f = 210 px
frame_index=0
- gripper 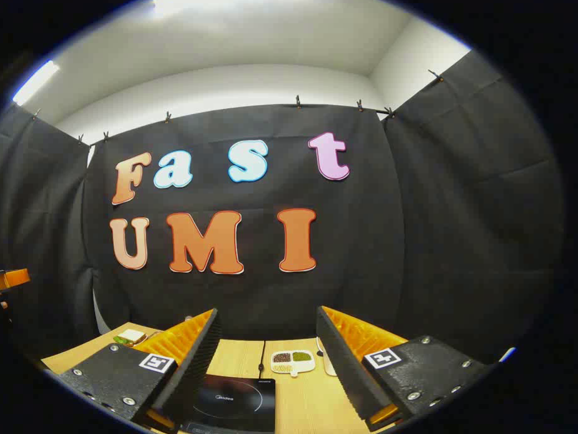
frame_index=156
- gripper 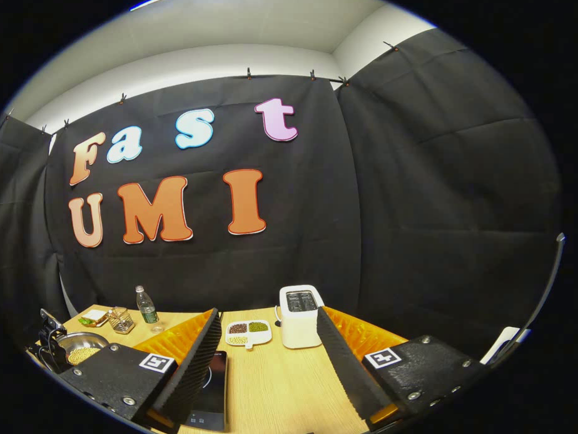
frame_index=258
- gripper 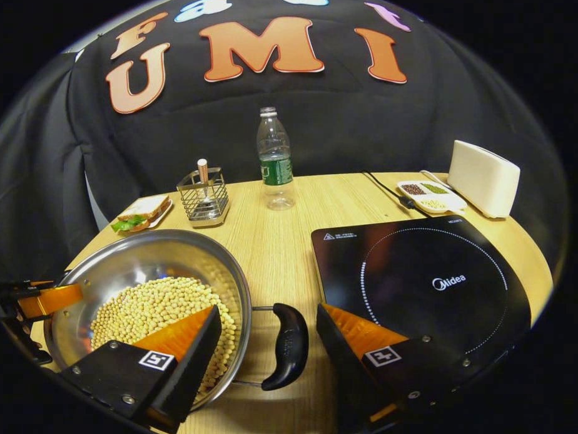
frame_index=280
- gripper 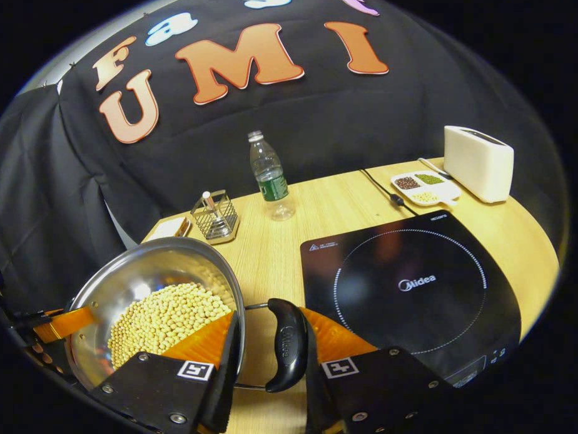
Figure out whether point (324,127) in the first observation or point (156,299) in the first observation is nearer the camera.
point (156,299) in the first observation
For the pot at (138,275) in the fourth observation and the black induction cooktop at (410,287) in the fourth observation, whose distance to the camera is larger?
the pot
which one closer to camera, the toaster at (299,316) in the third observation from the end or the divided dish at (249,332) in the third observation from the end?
the toaster
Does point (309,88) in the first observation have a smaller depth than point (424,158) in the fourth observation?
nope
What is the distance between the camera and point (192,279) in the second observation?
73.8 cm
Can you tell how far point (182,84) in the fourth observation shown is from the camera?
42.1 cm
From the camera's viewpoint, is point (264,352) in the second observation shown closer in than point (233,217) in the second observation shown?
yep
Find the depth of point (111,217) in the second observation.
63.8 cm
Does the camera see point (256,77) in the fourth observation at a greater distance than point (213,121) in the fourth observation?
nope
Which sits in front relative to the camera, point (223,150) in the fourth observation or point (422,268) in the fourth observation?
point (422,268) in the fourth observation
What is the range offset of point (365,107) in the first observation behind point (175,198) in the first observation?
23.3 cm
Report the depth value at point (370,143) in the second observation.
82.8 cm
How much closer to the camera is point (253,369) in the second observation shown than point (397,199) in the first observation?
52.7 cm
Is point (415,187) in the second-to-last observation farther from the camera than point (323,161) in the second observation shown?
nope
